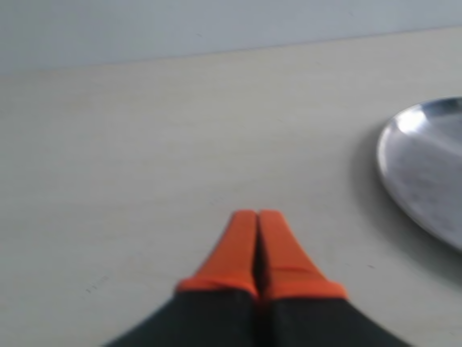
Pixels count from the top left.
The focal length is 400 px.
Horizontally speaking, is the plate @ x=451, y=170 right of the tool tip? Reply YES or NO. YES
